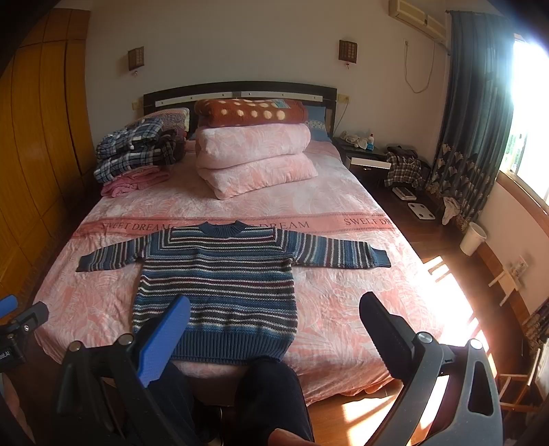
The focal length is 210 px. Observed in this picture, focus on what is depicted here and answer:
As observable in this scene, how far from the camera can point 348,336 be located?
0.505m

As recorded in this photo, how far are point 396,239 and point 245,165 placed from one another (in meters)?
0.811

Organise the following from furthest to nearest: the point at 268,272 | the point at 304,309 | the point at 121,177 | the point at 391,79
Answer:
the point at 391,79 > the point at 121,177 > the point at 268,272 > the point at 304,309

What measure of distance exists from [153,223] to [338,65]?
7.093 ft

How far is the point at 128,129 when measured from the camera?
0.989 metres

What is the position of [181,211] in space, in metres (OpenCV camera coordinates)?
(-0.442, -0.107, 0.924)

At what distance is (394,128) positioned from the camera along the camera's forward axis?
1988 millimetres

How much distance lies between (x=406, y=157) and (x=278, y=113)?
6.103 ft

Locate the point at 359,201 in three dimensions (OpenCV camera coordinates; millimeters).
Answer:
(467, -175, 1085)

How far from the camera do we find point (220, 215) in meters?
0.910

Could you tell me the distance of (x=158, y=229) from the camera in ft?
2.672

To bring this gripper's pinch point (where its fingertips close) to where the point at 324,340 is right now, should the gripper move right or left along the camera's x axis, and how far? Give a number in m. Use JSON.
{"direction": "right", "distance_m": 0.130}

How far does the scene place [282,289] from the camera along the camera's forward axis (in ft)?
2.035

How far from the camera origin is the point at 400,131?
6.557 feet

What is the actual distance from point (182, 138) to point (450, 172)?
9.261 ft

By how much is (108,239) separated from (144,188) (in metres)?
0.480

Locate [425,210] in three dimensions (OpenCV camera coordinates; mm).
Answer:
(1739, -269, 1968)

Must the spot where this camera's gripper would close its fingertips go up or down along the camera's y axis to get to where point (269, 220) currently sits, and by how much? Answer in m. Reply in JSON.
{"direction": "up", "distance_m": 0.095}

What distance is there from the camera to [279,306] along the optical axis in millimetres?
575

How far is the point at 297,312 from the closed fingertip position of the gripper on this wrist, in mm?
482

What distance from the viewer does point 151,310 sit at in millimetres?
517

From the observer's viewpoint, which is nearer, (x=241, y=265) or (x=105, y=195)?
(x=241, y=265)

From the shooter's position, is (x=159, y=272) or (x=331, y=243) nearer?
(x=159, y=272)

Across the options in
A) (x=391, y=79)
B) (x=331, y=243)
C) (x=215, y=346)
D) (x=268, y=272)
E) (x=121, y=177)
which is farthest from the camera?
(x=391, y=79)

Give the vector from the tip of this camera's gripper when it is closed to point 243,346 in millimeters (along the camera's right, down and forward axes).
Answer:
(-81, 246, 343)

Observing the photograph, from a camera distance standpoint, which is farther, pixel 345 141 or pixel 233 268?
pixel 345 141

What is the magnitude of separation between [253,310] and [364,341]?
1.073ft
